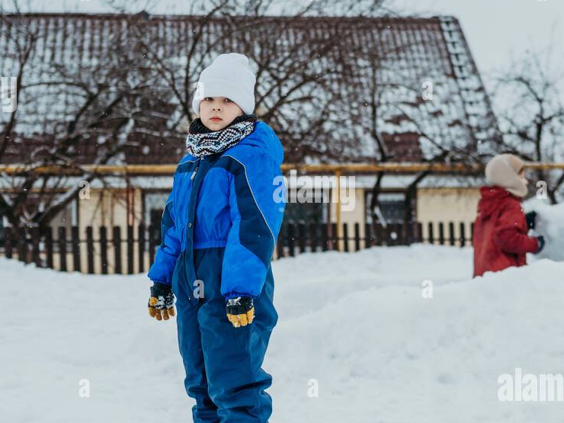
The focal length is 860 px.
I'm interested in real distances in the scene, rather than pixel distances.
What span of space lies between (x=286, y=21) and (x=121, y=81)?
270 centimetres

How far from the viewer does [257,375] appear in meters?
3.21

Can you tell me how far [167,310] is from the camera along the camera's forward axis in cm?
337

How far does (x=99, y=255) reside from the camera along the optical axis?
490 inches

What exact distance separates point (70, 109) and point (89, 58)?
0.98m

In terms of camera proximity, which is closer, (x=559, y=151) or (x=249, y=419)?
(x=249, y=419)

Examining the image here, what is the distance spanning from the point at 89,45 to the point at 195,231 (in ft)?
41.1

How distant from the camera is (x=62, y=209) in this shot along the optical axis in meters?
13.7

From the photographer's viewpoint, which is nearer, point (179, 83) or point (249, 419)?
point (249, 419)

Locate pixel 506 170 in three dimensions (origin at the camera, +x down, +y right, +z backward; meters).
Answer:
(-0.31, 1.72, -6.50)

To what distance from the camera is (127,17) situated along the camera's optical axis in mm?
13095

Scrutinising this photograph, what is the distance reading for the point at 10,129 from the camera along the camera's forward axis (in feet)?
43.6

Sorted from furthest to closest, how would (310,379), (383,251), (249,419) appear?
(383,251) → (310,379) → (249,419)

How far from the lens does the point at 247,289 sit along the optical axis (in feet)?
9.92

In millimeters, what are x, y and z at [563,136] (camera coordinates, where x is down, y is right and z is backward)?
(-1261, 4752, -14317)

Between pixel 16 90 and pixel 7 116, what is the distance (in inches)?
62.3

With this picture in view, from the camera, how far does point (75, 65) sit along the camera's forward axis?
45.1 ft

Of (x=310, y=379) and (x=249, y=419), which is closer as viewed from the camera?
(x=249, y=419)

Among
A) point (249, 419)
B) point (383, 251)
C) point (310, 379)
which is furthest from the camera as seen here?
point (383, 251)

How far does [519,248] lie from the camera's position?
21.1ft

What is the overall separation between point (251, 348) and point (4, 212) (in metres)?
10.8

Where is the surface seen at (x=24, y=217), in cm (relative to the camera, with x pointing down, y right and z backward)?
(9, -385, -1299)

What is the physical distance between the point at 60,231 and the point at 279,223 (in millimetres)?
9418
